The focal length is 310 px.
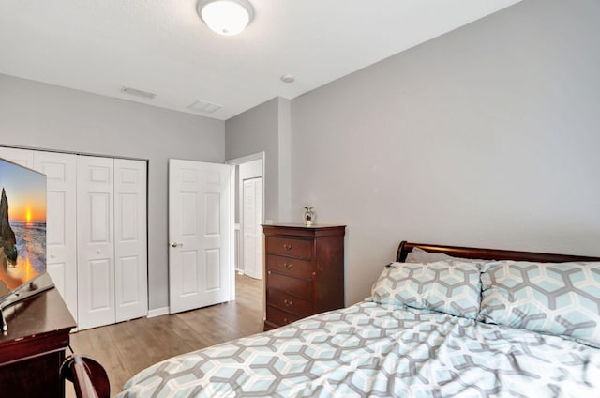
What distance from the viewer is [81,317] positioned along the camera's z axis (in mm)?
3398

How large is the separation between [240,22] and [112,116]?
236 centimetres

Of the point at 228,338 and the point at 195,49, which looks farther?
the point at 228,338

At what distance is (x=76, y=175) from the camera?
3.41 metres

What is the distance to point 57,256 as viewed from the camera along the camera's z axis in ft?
10.7

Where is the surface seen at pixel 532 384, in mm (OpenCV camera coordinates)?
(797, 633, 1060)

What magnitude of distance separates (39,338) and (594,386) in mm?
2042

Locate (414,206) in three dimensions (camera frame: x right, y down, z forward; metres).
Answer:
(0.96, 0.06, 2.59)

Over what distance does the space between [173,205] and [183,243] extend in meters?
0.51

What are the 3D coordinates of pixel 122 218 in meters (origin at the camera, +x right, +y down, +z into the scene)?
(-2.12, 0.23, 3.70)

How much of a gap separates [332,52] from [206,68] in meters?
1.22

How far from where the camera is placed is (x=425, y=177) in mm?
2525

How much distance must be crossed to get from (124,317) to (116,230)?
3.41ft

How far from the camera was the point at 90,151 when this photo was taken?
11.4ft

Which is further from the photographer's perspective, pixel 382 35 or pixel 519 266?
pixel 382 35

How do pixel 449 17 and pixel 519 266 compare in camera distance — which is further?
pixel 449 17

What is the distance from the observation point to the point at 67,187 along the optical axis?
334 centimetres

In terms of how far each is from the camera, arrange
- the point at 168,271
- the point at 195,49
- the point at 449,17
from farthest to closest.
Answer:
the point at 168,271, the point at 195,49, the point at 449,17

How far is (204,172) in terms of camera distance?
4250 millimetres

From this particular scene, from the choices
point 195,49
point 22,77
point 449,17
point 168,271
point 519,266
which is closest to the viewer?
point 519,266

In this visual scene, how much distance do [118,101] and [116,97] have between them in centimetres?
6

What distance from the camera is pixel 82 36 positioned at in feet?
7.81

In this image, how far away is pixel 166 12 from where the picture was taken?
2.11 metres
